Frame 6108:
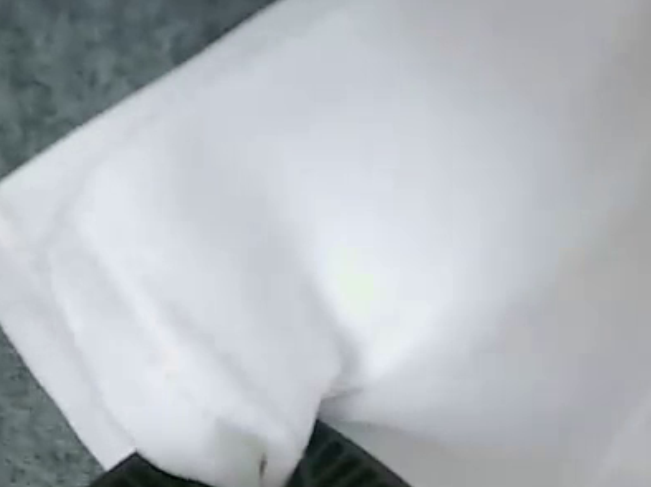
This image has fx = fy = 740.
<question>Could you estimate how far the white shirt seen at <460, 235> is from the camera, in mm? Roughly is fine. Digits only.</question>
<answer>101</answer>
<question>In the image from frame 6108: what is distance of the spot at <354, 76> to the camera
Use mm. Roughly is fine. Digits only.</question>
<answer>92</answer>
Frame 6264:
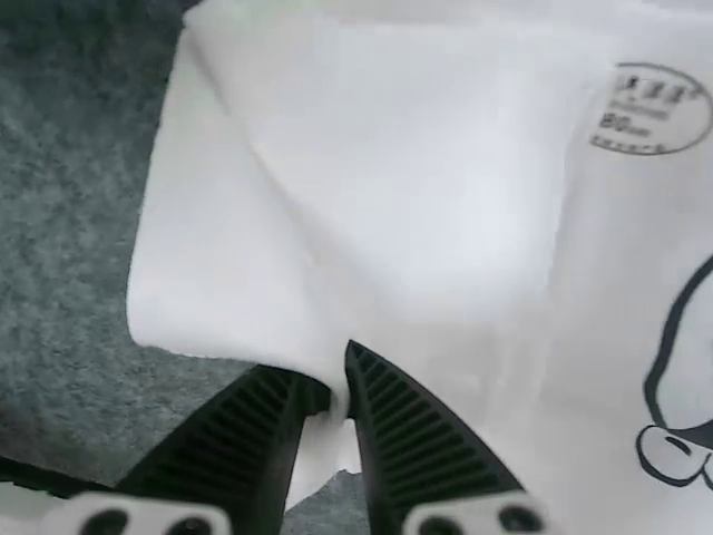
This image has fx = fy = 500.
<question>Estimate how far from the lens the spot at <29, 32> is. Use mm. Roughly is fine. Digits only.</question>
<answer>129</answer>
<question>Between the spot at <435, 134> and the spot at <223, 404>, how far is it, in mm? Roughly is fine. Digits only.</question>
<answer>84</answer>
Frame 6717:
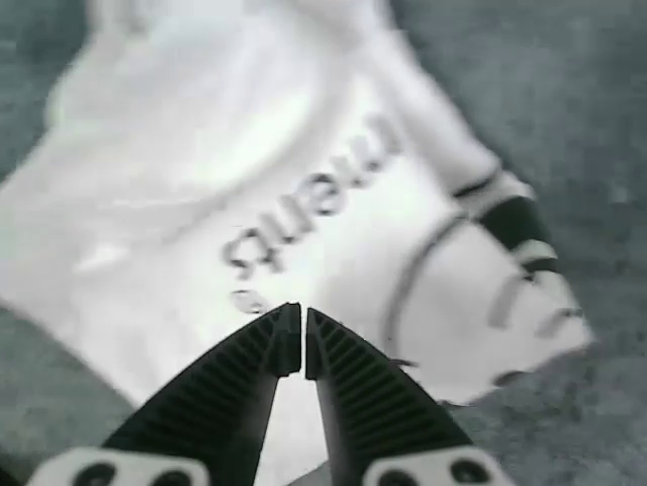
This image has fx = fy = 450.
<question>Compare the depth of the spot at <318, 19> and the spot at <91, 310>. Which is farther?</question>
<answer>spot at <91, 310></answer>
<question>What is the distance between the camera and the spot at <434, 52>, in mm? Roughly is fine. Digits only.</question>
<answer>146</answer>
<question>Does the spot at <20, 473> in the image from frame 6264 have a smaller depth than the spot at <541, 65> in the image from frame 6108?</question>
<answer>no</answer>
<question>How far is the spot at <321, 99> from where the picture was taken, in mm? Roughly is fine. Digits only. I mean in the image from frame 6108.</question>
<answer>94</answer>
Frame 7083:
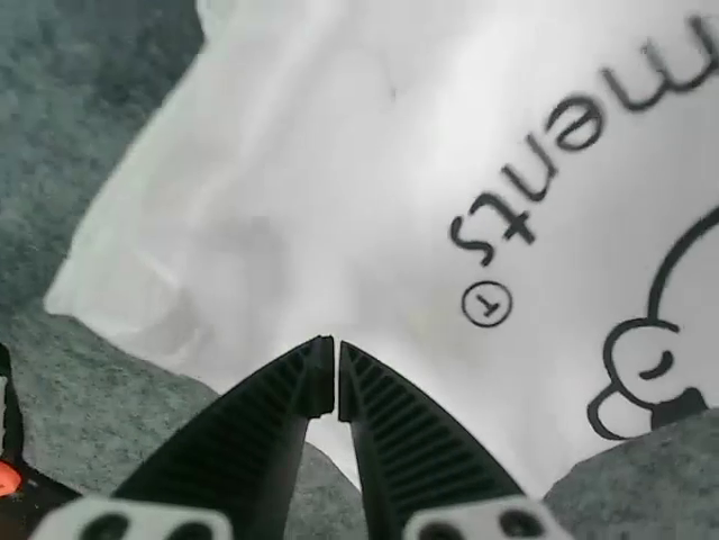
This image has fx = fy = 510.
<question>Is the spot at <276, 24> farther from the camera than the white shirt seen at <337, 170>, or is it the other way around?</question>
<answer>white shirt seen at <337, 170></answer>
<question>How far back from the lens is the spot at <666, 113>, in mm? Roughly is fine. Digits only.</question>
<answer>129</answer>
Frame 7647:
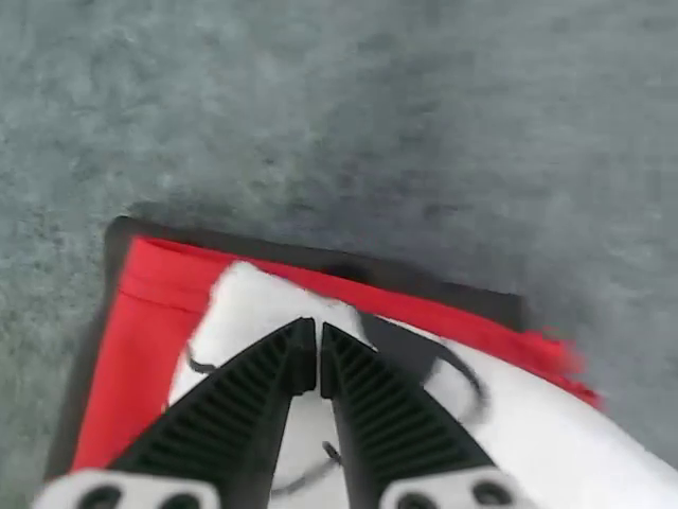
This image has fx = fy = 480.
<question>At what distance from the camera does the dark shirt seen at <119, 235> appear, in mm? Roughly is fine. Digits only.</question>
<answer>170</answer>
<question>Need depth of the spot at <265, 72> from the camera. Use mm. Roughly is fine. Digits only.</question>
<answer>186</answer>
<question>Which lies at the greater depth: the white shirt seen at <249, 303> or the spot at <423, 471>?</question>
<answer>white shirt seen at <249, 303></answer>
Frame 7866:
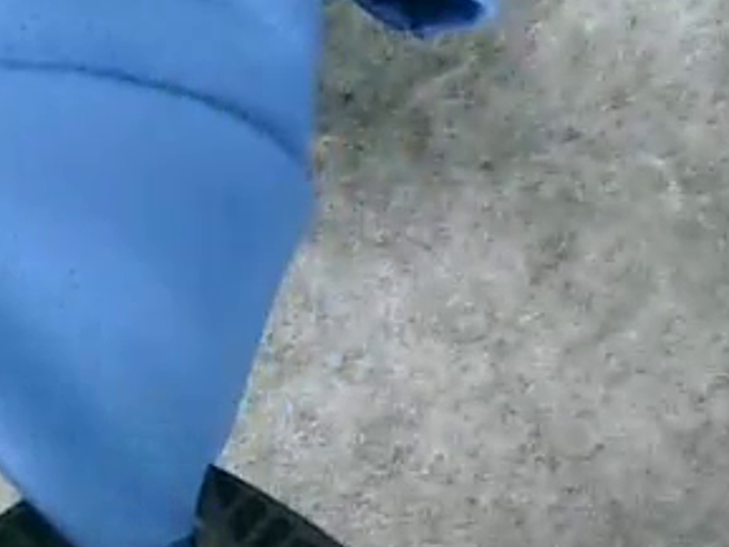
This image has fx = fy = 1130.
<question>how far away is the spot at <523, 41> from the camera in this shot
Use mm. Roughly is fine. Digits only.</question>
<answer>232</answer>
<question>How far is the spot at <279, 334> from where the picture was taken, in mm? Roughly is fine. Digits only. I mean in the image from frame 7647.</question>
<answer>120</answer>
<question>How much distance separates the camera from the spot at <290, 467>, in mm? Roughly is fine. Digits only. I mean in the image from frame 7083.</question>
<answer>98</answer>
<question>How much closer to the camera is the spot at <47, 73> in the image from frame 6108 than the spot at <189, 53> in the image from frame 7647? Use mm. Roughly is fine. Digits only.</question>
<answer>80</answer>
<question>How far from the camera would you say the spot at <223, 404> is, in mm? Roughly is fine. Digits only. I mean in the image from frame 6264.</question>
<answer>100</answer>
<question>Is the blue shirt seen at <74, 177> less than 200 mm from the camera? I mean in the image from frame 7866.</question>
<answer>yes</answer>
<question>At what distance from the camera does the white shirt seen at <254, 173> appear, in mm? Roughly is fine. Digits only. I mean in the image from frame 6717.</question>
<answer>158</answer>
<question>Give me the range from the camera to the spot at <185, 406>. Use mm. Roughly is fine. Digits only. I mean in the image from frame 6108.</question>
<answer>113</answer>
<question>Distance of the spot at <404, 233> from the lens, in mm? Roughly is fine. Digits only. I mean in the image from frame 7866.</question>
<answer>241</answer>
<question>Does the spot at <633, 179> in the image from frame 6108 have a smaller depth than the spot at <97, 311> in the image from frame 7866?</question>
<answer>yes</answer>
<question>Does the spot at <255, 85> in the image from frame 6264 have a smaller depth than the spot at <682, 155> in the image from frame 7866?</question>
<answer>yes</answer>
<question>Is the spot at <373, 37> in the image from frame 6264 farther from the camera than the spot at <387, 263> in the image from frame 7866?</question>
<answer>no</answer>
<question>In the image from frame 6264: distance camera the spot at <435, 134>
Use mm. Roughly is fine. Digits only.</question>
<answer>133</answer>
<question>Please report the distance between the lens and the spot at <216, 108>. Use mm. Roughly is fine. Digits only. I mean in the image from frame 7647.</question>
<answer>181</answer>
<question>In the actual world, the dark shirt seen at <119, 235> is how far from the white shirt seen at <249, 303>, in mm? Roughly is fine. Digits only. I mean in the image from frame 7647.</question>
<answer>65</answer>
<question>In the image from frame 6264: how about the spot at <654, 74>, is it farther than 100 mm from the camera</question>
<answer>yes</answer>
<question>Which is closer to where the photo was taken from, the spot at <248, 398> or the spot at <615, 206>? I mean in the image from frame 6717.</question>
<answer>spot at <248, 398></answer>
